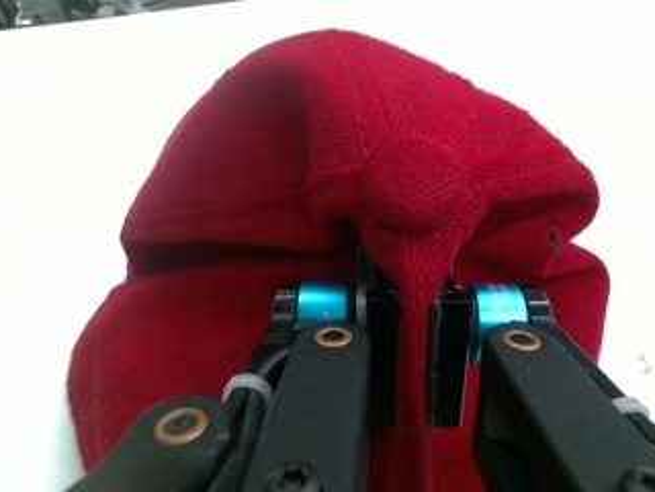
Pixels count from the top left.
the spot at (x=641, y=83) z-depth = 14 inches
the spot at (x=310, y=273) z-depth = 4 inches
the spot at (x=285, y=316) z-depth = 3 inches
the spot at (x=647, y=210) z-depth = 10 inches
the spot at (x=649, y=378) z-depth = 7 inches
the spot at (x=531, y=74) z-depth = 13 inches
the spot at (x=95, y=224) distance from lens = 8 inches
